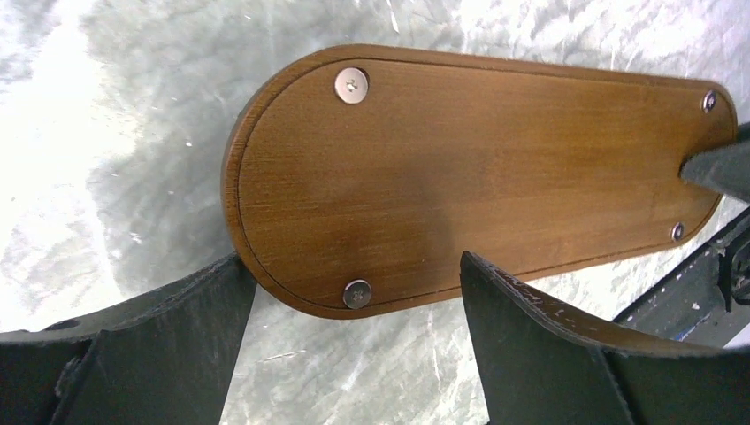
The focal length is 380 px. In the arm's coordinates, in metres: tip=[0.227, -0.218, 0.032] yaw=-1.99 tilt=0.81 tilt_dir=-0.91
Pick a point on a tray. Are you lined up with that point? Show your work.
Tray: at (460, 168)
Where the gripper would land if it went straight down: (358, 259)
Error right in the image ~ 0.041 m
Error up in the image ~ 0.035 m
Image right, in the arm's axes = (cos(yaw), sin(yaw)) = (cos(-1.99), sin(-1.99)) = (-0.407, -0.913)
Image up, in the arm's axes = (-sin(yaw), cos(yaw)) = (0.913, -0.407)
Move = error right * image right + error up * image up = 0.041 * (-0.407, -0.913) + 0.035 * (0.913, -0.407) = (0.015, -0.052) m
Goal = tip + move = (0.227, -0.218) + (0.015, -0.052) = (0.242, -0.270) m
Length of the move = sqrt(0.015**2 + (-0.052)**2) = 0.054 m
Lined up (within 0.02 m)? 0.054 >= 0.02, so no
